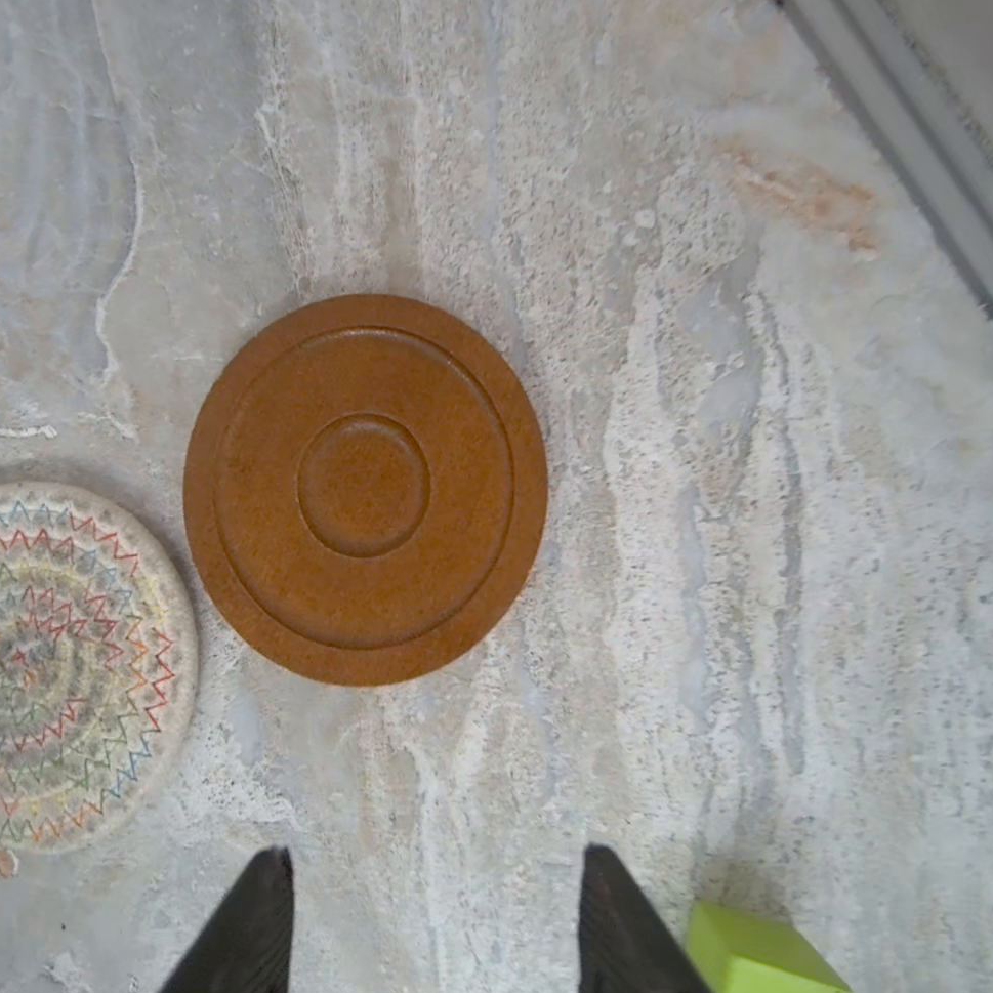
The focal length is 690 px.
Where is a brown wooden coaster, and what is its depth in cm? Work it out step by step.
Position in the image: (363, 486)
Edge pixels: (184, 490), (546, 490)
Apparent span = 546 - 184 = 362 px
True span ≈ 10.9 cm
Distance = focal length * true span / apparent span = 690 * 10.9 / 362 = 20.8 cm
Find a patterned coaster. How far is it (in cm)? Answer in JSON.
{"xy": [35, 622], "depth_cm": 21.5}
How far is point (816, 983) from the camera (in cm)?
16.5
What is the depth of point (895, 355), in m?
0.205
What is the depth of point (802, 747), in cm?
19.8
